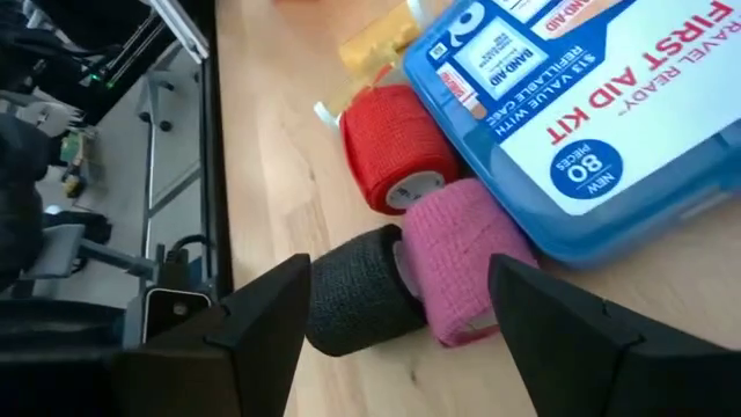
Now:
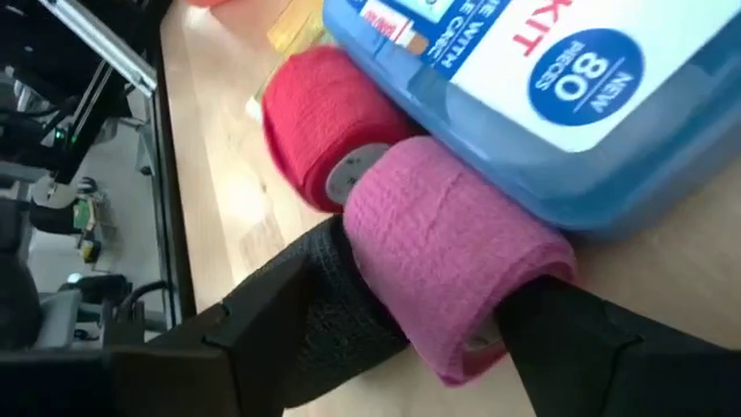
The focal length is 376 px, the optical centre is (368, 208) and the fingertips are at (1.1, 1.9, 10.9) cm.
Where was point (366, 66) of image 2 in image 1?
[434, 112]
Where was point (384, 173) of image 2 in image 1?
[443, 203]
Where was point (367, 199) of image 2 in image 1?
[427, 216]
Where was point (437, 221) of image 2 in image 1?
[469, 249]
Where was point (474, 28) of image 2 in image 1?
[522, 113]
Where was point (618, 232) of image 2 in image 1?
[588, 266]
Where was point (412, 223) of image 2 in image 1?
[452, 244]
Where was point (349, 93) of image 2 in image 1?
[419, 130]
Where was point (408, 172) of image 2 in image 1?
[459, 207]
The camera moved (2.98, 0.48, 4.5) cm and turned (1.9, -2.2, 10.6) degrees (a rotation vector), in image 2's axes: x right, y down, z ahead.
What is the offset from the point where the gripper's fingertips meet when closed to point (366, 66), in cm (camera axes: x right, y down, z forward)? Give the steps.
In image 1: (434, 112)
Lens distortion: small
Corrected for the turn = (434, 112) rotated by (-1.9, 2.2, -10.6) degrees = (431, 113)
Disparity in x = 431 - 366 = 65 px
Pixels from centre = 431 - 368 = 63 px
Depth = (focal length * move right - pixels from centre * move ahead) / disparity = (376 * 2.98 - 63 * 4.5) / 65 = (1120.48 - 283.5) / 65 = 836.98 / 65 = 12.9 cm
Right of the camera = (x - centre x) * depth / focal length = (366 - 368) * 12.9 / 376 = -0.1 cm
Down from the camera = (y - centre y) * depth / focal length = (66 - 208) * 12.9 / 376 = -4.9 cm
Offset = (right, down, depth) - fingertips = (-0.1, -4.9, 12.9) - (1.1, 1.9, 10.9) = (-1.2, -6.8, 2.0) cm
Between the fingers? no
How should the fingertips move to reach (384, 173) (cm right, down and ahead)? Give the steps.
In image 1: (443, 203)
Lens distortion: small
Corrected for the turn = (443, 203) rotated by (-1.9, 2.2, -10.6) degrees = (457, 200)
Disparity in x = 457 - 384 = 73 px
Pixels from centre = 457 - 368 = 89 px
Depth = (focal length * move right - pixels from centre * move ahead) / disparity = (376 * 2.98 - 89 * 4.5) / 73 = (1120.48 - 400.5) / 73 = 719.98 / 73 = 9.9 cm
Right of the camera = (x - centre x) * depth / focal length = (384 - 368) * 9.9 / 376 = 0.4 cm
Down from the camera = (y - centre y) * depth / focal length = (173 - 208) * 9.9 / 376 = -0.9 cm
Offset = (right, down, depth) - fingertips = (0.4, -0.9, 9.9) - (1.1, 1.9, 10.9) = (-0.7, -2.8, -1.0) cm
Between the fingers? no
